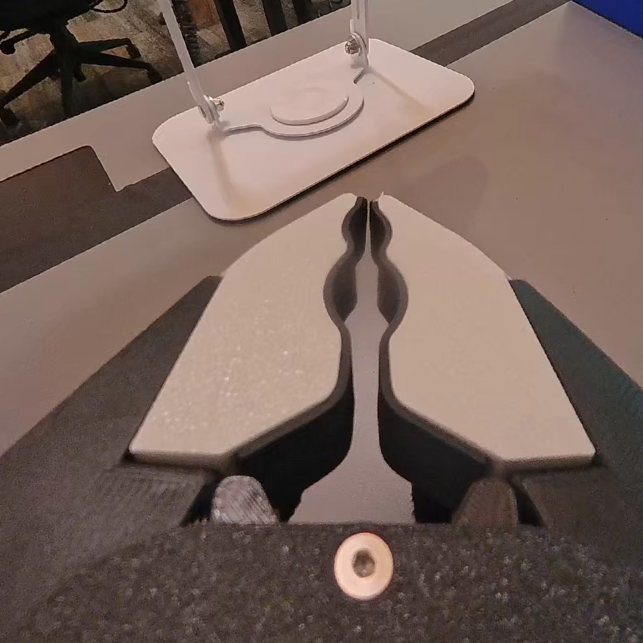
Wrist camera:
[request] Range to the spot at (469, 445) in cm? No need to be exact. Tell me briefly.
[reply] 7 centimeters or so.
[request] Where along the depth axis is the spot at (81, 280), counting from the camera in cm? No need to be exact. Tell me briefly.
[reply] Close to 30 centimeters.
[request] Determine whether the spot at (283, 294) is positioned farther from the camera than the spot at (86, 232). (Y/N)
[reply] N
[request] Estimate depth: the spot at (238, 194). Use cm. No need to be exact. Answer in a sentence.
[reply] Its depth is about 31 centimeters.
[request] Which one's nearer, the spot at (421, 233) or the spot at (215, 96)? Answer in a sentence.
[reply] The spot at (421, 233) is the nearer one.
